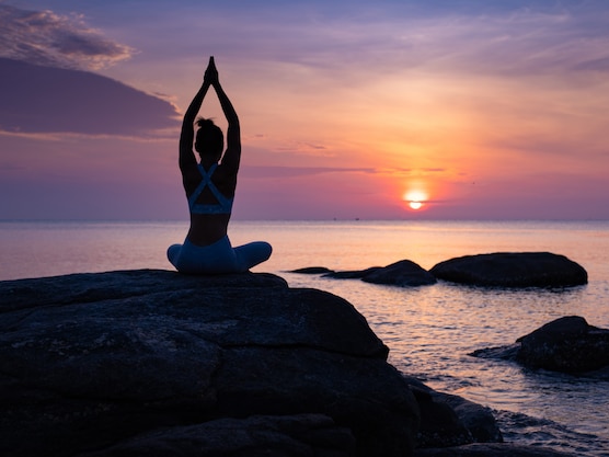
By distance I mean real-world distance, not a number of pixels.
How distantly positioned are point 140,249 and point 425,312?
176ft

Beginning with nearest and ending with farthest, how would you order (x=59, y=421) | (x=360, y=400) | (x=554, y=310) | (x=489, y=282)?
(x=59, y=421) → (x=360, y=400) → (x=554, y=310) → (x=489, y=282)

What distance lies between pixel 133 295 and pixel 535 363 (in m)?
12.0

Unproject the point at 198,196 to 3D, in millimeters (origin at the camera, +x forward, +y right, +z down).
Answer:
(8556, -1551, -466)

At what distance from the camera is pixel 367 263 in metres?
57.4

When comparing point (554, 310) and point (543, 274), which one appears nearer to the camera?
point (554, 310)

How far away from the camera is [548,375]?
15058 mm

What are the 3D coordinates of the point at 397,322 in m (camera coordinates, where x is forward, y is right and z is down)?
(23.10, 3.68, 3.74)

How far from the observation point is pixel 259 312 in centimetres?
708

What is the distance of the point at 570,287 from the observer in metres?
35.7

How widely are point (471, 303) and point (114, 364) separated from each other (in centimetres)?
2537

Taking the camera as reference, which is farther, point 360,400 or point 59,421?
point 360,400

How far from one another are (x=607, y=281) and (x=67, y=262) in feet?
145

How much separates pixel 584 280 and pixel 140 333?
125 ft

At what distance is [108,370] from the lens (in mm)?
5518

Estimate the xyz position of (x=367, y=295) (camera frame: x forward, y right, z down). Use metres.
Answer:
(31.37, 3.39, 3.60)

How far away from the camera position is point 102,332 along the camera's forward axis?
19.2ft

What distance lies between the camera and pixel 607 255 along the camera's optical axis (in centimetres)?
6266

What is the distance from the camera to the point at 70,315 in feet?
22.5

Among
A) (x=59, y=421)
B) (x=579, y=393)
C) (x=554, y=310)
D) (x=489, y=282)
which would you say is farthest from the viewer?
(x=489, y=282)

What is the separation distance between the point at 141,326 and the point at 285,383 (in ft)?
5.42

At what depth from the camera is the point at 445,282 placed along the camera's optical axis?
38.5 m
